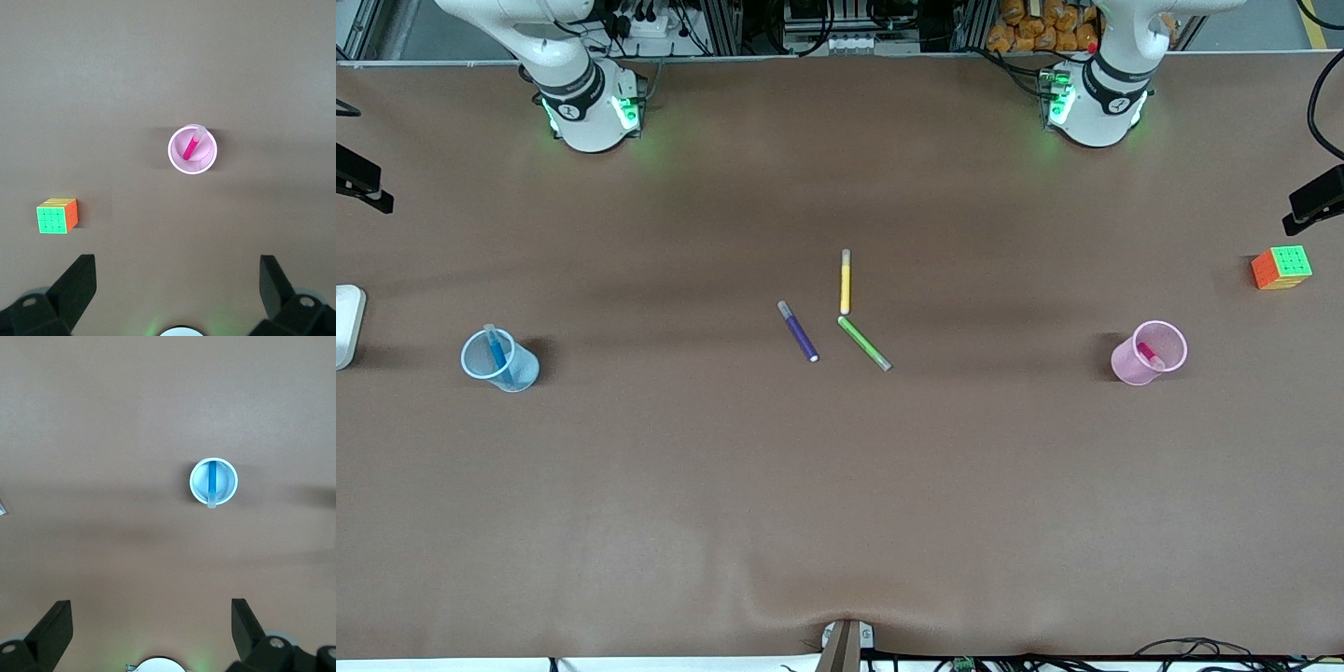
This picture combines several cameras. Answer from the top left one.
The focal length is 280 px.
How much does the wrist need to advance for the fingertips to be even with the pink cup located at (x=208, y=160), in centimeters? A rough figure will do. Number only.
40
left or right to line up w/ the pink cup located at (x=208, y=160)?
right
